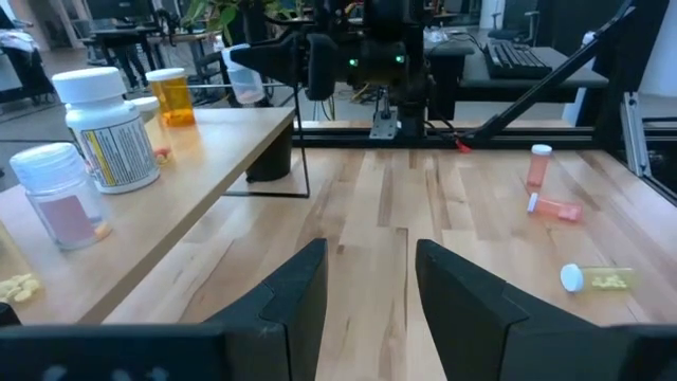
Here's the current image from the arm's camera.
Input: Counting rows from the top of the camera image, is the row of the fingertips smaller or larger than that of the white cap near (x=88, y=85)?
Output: Larger
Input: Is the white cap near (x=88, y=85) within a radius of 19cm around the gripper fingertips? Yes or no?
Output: No
